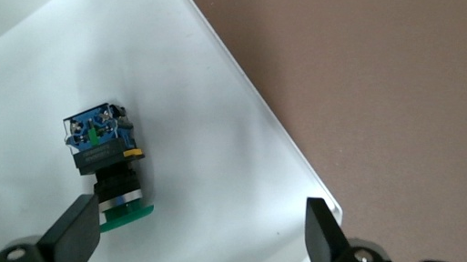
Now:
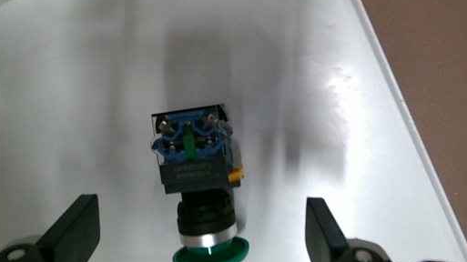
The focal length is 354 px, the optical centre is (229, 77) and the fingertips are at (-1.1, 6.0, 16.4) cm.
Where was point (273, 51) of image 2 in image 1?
[152, 63]
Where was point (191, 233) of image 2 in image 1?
[103, 198]
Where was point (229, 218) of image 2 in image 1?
[134, 184]
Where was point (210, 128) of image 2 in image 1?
[106, 120]
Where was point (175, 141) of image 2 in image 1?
[83, 135]
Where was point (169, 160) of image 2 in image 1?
[80, 149]
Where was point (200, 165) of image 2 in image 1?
[101, 148]
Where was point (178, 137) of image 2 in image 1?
[85, 132]
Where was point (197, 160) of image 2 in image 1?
[99, 145]
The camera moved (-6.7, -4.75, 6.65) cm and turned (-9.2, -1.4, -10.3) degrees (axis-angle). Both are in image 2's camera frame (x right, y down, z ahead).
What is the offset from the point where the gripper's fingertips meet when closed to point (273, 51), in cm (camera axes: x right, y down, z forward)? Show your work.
Same point in image 1: (152, 63)
Lens distortion: small
With the camera's turn undone = (152, 63) rotated by (9.2, 1.4, 10.3) degrees = (168, -7)
Parallax in x = 168 − 273 = -105 px
Pixels from centre = 168 − 229 = -61 px
Depth = (focal length × move right − pixels from centre × move ahead) ÷ parallax = (354 × (-6.7) − (-61) × 6.65) ÷ (-105) = (-2371.8 − (-405.65)) ÷ (-105) = -1966.15 ÷ (-105) = 18.7 cm
Right of the camera = (x − centre x) × depth ÷ focal length = (273 − 229) × 18.7 ÷ 354 = 2.3 cm
Down from the camera = (y − centre y) × depth ÷ focal length = (51 − 77) × 18.7 ÷ 354 = -1.4 cm
From the fingertips = (right, down, depth) − fingertips = (2.3, -1.4, 18.7) − (-1.1, 6.0, 16.4) = (3.4, -7.4, 2.3) cm
If I closed now, would that point be between the fingertips? no
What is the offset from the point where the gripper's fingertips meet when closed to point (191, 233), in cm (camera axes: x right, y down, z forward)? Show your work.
Same point in image 1: (103, 198)
Lens distortion: small
With the camera's turn undone = (103, 198) rotated by (9.2, 1.4, 10.3) degrees = (103, 115)
Parallax in y = 115 − 233 = -118 px
Pixels from centre = 115 − 77 = 38 px
Depth = (focal length × move down − pixels from centre × move ahead) ÷ parallax = (354 × (-4.75) − 38 × 6.65) ÷ (-118) = (-1681.5 − 252.7) ÷ (-118) = -1934.2 ÷ (-118) = 16.4 cm
Right of the camera = (x − centre x) × depth ÷ focal length = (191 − 229) × 16.4 ÷ 354 = -1.8 cm
Down from the camera = (y − centre y) × depth ÷ focal length = (233 − 77) × 16.4 ÷ 354 = 7.2 cm
From the fingertips = (right, down, depth) − fingertips = (-1.8, 7.2, 16.4) − (-1.1, 6.0, 16.4) = (-0.7, 1.2, 0.0) cm
If I closed now, would that point be between the fingertips? maybe
